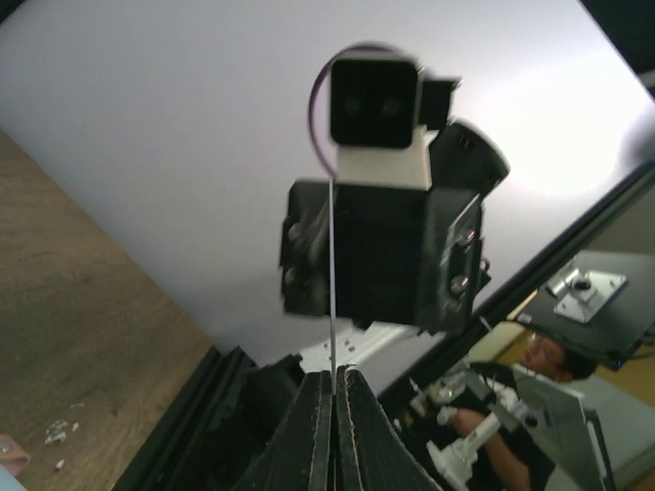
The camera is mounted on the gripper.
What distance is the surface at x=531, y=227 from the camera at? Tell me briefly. Around 30.7 inches.
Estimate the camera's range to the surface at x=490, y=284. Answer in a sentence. It's roughly 30.9 inches from the lens.
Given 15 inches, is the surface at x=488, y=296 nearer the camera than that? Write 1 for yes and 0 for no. 0
